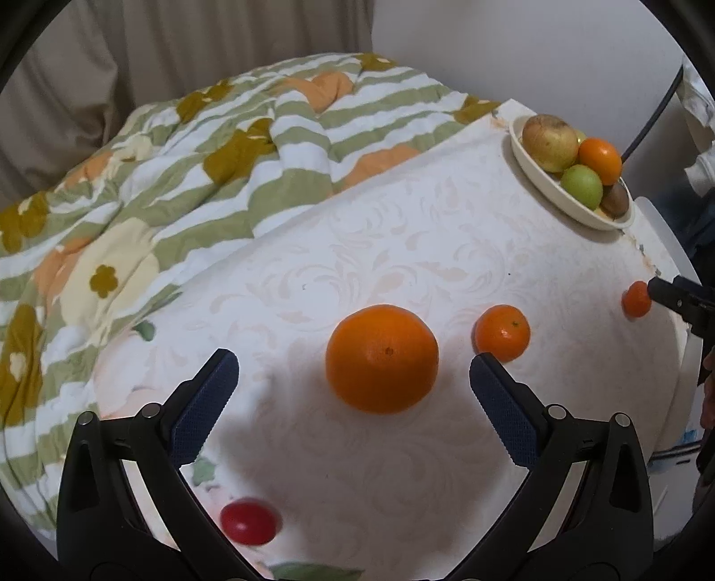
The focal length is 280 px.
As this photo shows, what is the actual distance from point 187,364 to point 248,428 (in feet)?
0.20

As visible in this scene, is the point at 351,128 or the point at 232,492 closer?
the point at 232,492

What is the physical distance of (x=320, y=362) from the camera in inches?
6.42

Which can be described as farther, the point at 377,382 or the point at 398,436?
the point at 398,436

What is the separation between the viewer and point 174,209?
0.44 m

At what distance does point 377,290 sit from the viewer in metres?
0.19

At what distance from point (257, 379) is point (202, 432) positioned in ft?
0.29

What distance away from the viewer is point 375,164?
467mm

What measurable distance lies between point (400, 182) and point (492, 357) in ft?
0.60

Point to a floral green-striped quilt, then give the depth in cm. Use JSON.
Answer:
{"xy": [156, 179], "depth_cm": 48.8}

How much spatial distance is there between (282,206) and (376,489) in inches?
14.18

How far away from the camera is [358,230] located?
21.1 cm

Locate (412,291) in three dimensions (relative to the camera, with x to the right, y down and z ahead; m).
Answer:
(0.039, 0.013, 0.187)

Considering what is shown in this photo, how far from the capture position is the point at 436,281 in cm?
19.1

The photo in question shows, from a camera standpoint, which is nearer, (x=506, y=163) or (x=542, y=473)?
(x=542, y=473)

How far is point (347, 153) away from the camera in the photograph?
541mm

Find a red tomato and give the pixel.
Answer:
(248,521)

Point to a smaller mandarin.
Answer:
[636,300]

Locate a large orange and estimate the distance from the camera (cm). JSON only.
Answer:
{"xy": [382, 359], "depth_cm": 11.8}

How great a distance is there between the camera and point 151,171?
0.48m

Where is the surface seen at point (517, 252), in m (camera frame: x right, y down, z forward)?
(0.137, -0.018, 0.204)
